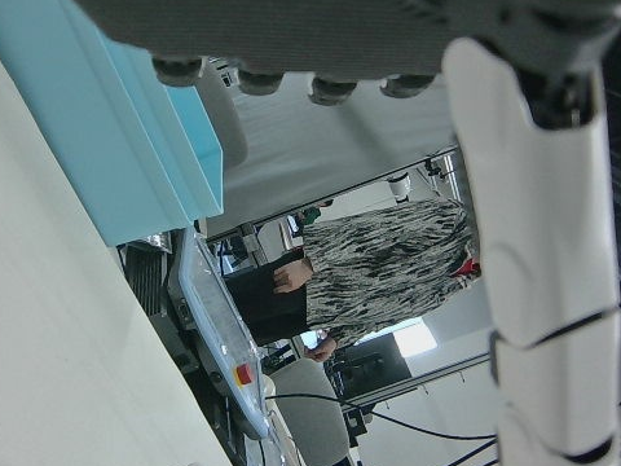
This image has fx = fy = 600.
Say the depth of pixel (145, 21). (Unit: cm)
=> Somewhere near 8.3 cm.
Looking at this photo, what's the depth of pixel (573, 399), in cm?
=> Roughly 9.0 cm.
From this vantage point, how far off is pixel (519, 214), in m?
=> Around 0.081 m.
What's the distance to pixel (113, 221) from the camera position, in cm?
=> It's about 57.8 cm away.
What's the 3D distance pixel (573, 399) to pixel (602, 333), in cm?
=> Straight line: 1.2 cm.
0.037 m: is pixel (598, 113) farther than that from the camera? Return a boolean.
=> True
